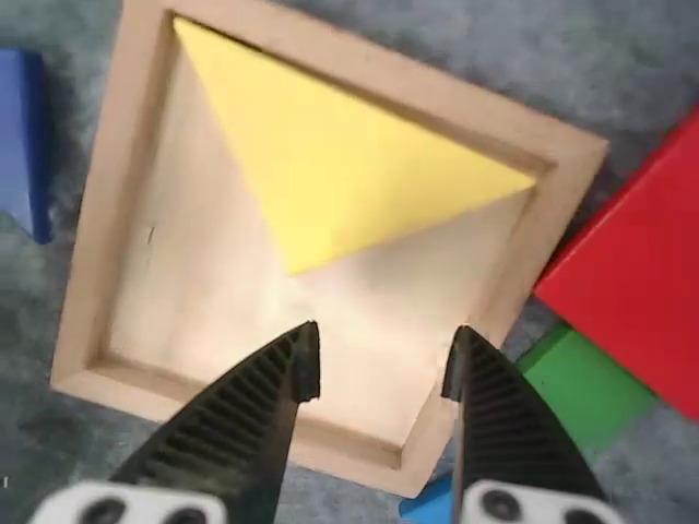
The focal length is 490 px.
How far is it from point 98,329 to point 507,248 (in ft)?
0.41

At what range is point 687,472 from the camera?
0.540ft

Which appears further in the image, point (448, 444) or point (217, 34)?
point (448, 444)

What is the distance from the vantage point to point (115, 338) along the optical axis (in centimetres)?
15.8

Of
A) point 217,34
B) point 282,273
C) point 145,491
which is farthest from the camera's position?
point 282,273

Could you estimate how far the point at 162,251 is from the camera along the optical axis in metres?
0.14

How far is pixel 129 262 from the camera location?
0.490 feet

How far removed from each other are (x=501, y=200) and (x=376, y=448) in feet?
0.28

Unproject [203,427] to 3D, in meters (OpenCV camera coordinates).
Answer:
(-0.025, 0.031, 0.089)

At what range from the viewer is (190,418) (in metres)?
0.09

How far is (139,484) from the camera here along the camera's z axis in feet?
0.25

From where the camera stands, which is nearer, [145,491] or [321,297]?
[145,491]

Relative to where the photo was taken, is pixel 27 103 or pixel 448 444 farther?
pixel 448 444

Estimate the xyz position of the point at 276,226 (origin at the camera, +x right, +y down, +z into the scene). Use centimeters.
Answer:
(-1.9, -0.8, 13.7)

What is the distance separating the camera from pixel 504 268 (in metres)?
0.14

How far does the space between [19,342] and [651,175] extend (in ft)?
0.62

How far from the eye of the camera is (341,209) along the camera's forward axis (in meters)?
0.13

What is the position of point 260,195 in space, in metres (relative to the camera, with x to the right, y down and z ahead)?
(-0.023, -0.016, 0.135)

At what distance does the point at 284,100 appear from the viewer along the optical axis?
0.13m

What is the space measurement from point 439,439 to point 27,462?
14.6 centimetres

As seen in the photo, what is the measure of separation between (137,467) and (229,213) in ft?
0.25

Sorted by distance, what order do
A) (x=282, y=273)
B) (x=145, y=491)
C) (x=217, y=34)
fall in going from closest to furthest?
(x=145, y=491), (x=217, y=34), (x=282, y=273)

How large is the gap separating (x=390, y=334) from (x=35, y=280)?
0.11 metres
